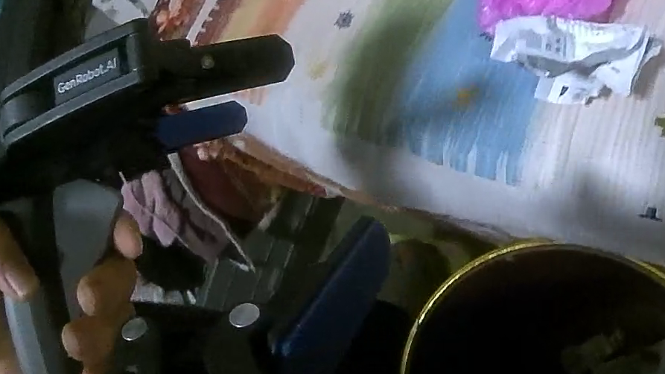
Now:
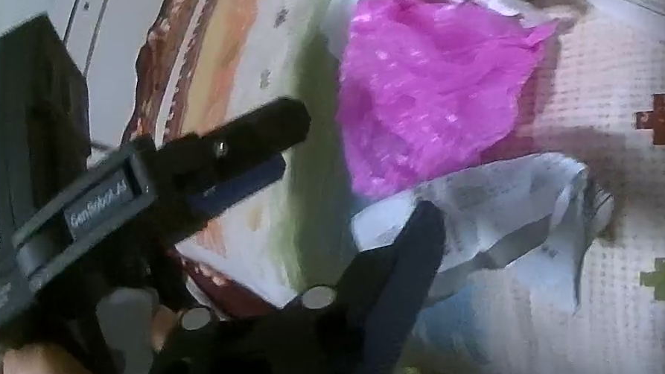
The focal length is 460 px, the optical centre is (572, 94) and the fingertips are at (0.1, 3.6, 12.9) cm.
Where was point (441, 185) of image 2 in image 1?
[559, 20]
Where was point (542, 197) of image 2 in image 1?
[620, 40]
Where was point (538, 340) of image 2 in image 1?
[570, 156]
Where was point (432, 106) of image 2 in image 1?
out of view
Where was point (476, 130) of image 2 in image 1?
[587, 3]
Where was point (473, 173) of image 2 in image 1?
[581, 19]
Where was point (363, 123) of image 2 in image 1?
out of view
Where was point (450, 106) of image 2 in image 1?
out of view
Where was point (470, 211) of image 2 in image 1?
[577, 34]
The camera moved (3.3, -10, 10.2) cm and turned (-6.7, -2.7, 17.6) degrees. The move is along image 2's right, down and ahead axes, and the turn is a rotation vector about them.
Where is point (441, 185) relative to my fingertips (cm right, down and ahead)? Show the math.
Same point in image 1: (559, 20)
Lens distortion: small
With the camera's turn undone = (559, 20) rotated by (6.7, 2.7, -17.6) degrees = (550, -31)
Shift in y = -31 - 185 = -216 px
Pixels from centre = -31 - 94 = -125 px
Depth = (focal length * move down - pixels from centre * move ahead) / shift = (460 * (-10) - (-125) * 10.2) / (-216) = (-4600 - (-1275)) / (-216) = -3325 / (-216) = 15.4 cm
Right of the camera ≈ -4.6 cm
Down from the camera ≈ 3.2 cm
From the fingertips = (right, down, depth) - fingertips = (-4.6, 3.2, 15.4) - (0.1, 3.6, 12.9) = (-4.7, -0.4, 2.5) cm
Between the fingers? no
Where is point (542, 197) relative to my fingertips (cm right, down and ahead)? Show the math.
Same point in image 1: (620, 40)
Lens distortion: small
With the camera's turn undone = (620, 40) rotated by (6.7, 2.7, -17.6) degrees = (616, -31)
Shift in y = -31 - 197 = -228 px
Pixels from centre = -31 - 94 = -125 px
Depth = (focal length * move down - pixels from centre * move ahead) / shift = (460 * (-10) - (-125) * 10.2) / (-228) = (-4600 - (-1275)) / (-228) = -3325 / (-228) = 14.6 cm
Right of the camera = (x - centre x) * depth / focal length = (542 - 572) * 14.6 / 460 = -1.0 cm
Down from the camera = (y - centre y) * depth / focal length = (197 - 94) * 14.6 / 460 = 3.3 cm
From the fingertips = (right, down, depth) - fingertips = (-1.0, 3.3, 14.6) - (0.1, 3.6, 12.9) = (-1.1, -0.3, 1.7) cm
Between the fingers? no
